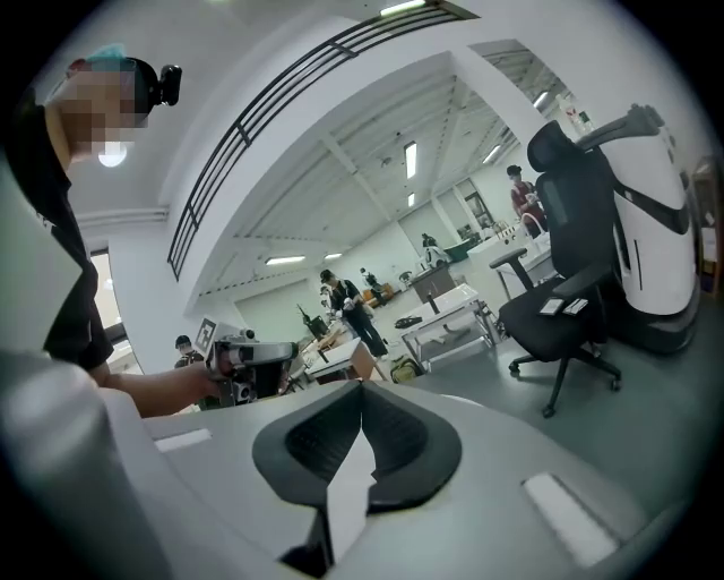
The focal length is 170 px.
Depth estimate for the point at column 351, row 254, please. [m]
6.05 meters
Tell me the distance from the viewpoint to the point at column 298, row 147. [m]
1.22 meters
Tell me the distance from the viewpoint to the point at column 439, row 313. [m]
1.26 meters
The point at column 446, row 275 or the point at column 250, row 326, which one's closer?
the point at column 446, row 275
